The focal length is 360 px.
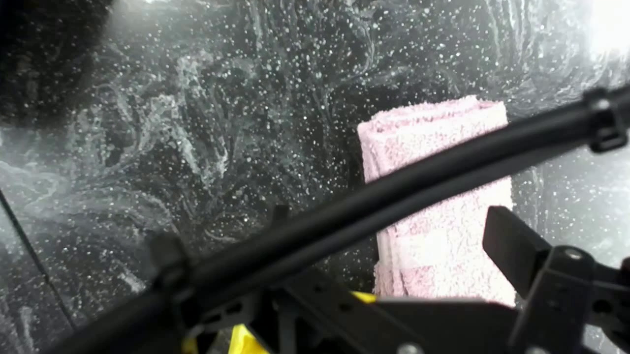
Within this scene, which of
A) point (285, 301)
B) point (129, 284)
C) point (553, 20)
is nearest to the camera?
point (285, 301)

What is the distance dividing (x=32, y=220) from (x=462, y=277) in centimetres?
28.6

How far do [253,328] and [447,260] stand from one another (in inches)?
5.09

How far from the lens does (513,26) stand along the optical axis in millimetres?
197

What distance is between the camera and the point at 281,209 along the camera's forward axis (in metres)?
0.148

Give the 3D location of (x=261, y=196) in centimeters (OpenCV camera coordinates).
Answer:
(-3.6, 1.2, 23.1)

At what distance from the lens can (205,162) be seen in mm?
230

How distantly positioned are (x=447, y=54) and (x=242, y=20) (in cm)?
11.9

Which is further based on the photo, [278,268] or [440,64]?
[440,64]

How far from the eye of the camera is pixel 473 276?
20.4 cm

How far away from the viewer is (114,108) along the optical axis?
0.229 meters

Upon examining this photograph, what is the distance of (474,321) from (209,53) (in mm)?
198

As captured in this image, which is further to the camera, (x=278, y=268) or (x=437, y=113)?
(x=437, y=113)

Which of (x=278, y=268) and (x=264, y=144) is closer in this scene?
(x=278, y=268)

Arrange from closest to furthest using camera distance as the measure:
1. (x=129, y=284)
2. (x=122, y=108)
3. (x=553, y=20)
(x=553, y=20) → (x=122, y=108) → (x=129, y=284)

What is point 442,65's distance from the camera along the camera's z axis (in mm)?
205

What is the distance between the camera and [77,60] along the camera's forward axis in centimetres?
22.6

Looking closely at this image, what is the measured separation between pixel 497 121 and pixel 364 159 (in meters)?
0.072

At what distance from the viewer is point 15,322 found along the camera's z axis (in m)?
0.270

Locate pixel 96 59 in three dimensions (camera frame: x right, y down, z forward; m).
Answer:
(-0.138, -0.074, 0.224)

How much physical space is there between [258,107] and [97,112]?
10.5 cm

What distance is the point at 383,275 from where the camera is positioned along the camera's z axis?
213 millimetres

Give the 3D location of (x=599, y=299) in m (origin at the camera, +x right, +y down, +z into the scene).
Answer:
(0.087, 0.038, 0.112)
